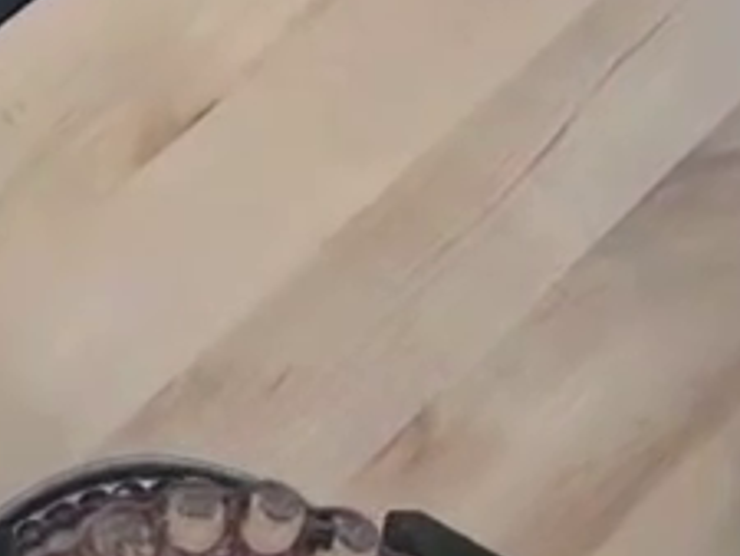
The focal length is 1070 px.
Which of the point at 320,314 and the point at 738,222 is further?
the point at 738,222

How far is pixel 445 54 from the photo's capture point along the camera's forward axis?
1.007ft

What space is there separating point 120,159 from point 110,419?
0.070 m

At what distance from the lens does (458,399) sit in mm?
272

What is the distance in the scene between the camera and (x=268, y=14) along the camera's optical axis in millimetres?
300

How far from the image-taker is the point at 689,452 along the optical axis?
0.281 metres

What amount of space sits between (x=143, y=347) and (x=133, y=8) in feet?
0.317

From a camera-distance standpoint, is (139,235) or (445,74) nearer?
(139,235)

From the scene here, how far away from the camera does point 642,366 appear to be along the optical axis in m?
0.286

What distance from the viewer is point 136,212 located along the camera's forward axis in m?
0.271

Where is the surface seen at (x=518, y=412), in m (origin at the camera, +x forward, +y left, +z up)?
(0.275, -0.034, -0.033)

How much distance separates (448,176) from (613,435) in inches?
3.03

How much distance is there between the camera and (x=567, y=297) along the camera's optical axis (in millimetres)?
289

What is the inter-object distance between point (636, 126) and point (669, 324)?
0.055m

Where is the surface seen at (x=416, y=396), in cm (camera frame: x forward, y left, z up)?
(27.0, -1.0, -2.9)

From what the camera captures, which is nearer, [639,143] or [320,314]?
[320,314]

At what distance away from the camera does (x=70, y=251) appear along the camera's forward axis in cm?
26.3

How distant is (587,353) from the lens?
0.284 metres

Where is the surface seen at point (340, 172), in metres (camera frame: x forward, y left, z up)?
(0.287, 0.009, 0.027)

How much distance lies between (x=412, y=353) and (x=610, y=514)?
0.059 metres

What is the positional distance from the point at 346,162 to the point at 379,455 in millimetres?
78
